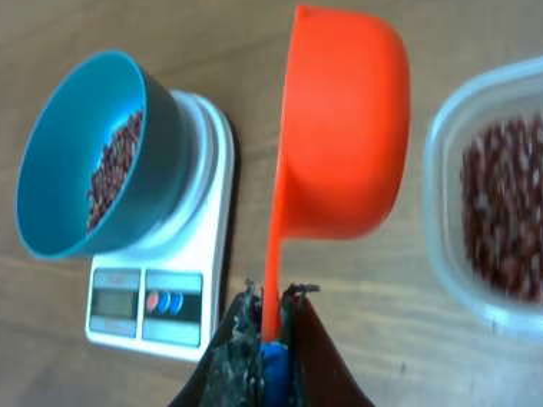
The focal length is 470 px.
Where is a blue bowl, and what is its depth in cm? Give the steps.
Position in the image: (108, 89)
Edge pixels: (23, 239), (169, 93)
Size in the image = √((169 − 23)² + (239 − 93)²) = 206 px
True size ≈ 16.5 cm
Distance = focal length × true size ÷ size in the image = 470 × 16.5 ÷ 206 = 37.6 cm
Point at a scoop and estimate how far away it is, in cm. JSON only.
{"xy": [343, 139], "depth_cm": 9.6}
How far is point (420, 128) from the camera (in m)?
0.311
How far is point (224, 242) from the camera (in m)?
0.362
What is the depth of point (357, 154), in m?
0.097
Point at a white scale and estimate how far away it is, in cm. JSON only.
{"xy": [155, 278], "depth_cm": 37.9}
